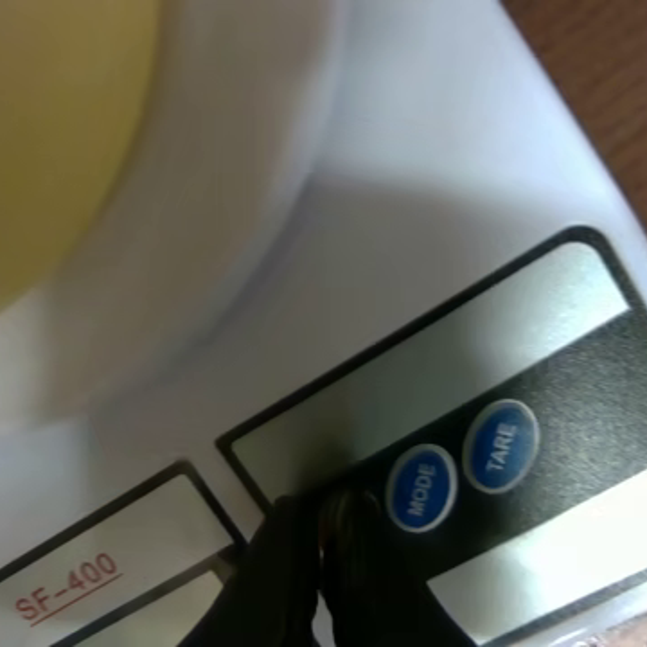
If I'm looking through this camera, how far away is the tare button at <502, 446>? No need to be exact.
Roughly 9cm.
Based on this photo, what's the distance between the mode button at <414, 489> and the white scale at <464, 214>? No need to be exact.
Roughly 4cm.
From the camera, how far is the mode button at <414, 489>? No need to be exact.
Roughly 9cm.
